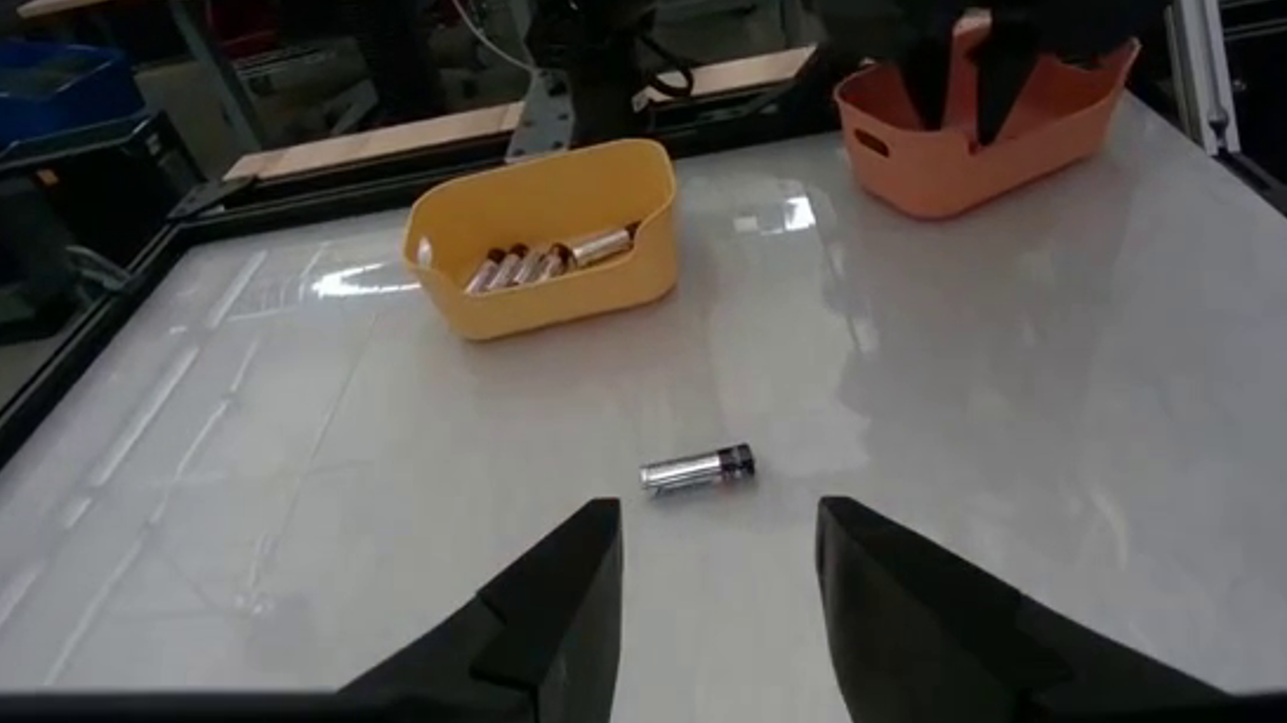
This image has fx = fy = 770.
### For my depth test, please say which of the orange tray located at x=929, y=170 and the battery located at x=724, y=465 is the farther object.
the orange tray

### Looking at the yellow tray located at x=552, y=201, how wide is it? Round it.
0.14 meters

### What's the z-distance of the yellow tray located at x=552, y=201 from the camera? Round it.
0.47 meters

